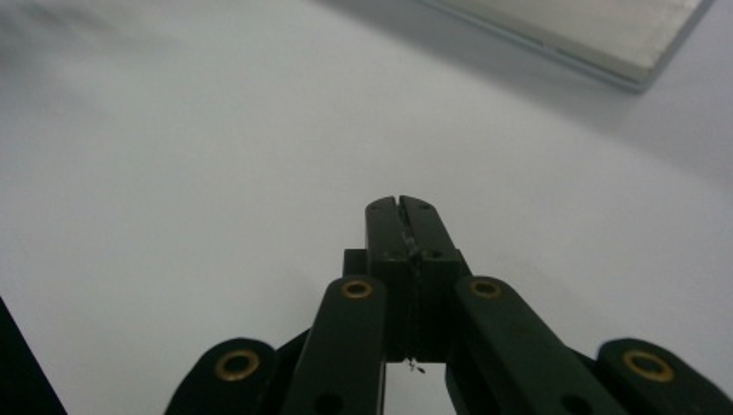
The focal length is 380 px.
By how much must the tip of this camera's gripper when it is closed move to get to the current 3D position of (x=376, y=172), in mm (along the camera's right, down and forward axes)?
(-3, -25, 90)

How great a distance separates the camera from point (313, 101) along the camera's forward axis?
0.234 meters

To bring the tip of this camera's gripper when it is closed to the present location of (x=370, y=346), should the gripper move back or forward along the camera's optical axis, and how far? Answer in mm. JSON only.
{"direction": "back", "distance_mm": 55}

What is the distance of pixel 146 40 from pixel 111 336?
0.220 metres

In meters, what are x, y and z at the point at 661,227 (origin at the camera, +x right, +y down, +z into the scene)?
(0.138, 0.009, 0.174)

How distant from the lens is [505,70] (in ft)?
0.769

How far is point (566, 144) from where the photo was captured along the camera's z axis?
0.662 feet

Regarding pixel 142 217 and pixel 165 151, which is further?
pixel 165 151

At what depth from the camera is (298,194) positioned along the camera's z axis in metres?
0.198

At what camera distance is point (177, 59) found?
10.41 inches

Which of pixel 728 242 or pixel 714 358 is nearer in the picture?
pixel 714 358

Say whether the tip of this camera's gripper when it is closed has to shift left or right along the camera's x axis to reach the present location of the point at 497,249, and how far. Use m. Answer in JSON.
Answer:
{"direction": "right", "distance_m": 0.052}

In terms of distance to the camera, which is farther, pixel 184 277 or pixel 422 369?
pixel 184 277

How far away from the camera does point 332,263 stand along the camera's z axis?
0.581 feet

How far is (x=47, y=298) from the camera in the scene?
17.8 cm

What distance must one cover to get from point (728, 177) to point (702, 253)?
0.049 metres

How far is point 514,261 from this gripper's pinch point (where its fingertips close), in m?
0.085

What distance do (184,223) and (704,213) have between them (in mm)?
255

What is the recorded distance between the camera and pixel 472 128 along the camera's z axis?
21.2 cm

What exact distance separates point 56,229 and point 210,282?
96 mm

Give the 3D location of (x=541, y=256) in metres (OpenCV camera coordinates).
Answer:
(0.080, 0.023, 0.171)

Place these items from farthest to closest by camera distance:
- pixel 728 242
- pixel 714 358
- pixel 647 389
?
1. pixel 728 242
2. pixel 714 358
3. pixel 647 389

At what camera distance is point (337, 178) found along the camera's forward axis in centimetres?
20.2

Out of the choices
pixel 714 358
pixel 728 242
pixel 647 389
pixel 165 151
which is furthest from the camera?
pixel 165 151

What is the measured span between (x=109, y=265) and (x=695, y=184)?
292 mm

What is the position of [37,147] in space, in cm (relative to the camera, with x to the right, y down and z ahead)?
(-20.1, -3.6, 22.8)
